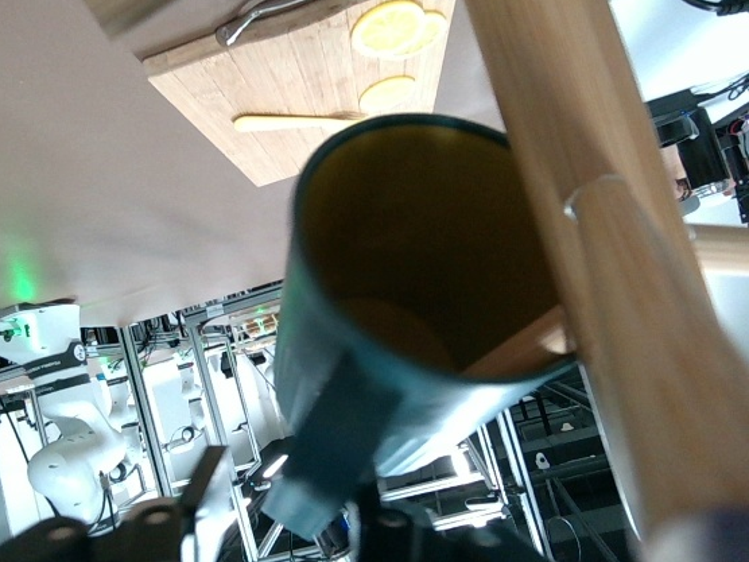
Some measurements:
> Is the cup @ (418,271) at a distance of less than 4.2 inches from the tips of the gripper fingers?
yes
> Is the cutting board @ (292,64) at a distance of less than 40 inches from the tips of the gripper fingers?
yes
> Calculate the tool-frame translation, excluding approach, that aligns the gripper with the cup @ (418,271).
right 1.7 inches and up 2.7 inches
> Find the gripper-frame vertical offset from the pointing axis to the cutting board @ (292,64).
up 9.0 inches
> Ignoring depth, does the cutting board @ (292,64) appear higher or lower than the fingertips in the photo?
higher
